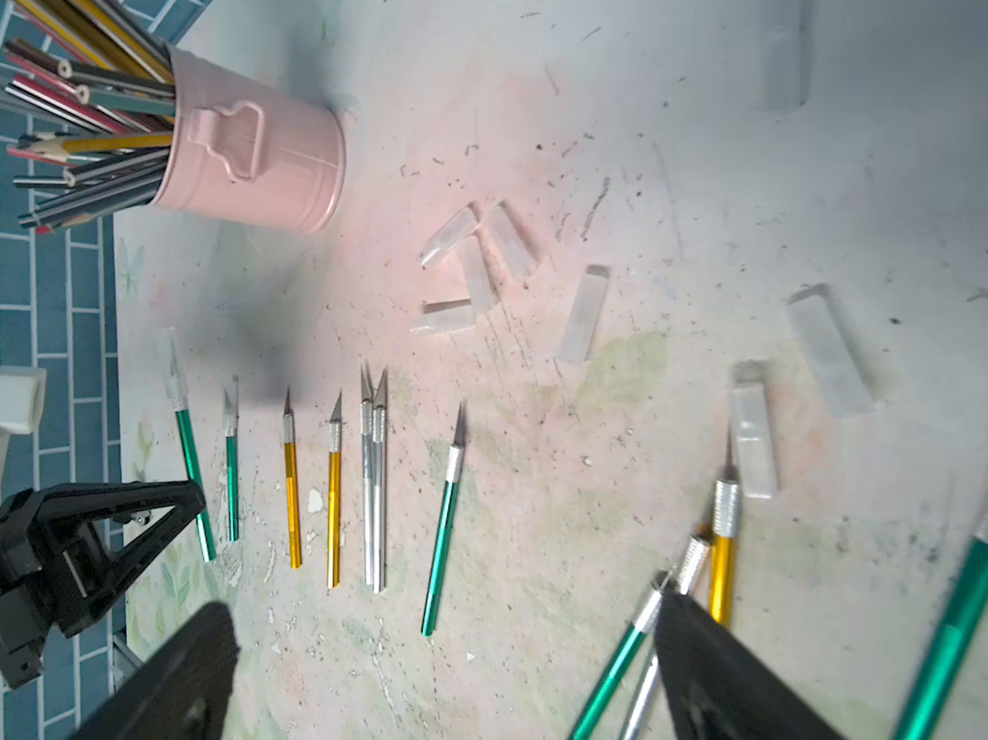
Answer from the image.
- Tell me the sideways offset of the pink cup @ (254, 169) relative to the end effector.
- 11.5 cm left
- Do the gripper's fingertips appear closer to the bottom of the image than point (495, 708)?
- no
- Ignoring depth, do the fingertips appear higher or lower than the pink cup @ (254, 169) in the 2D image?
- lower
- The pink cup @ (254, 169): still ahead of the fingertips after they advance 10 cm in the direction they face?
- yes
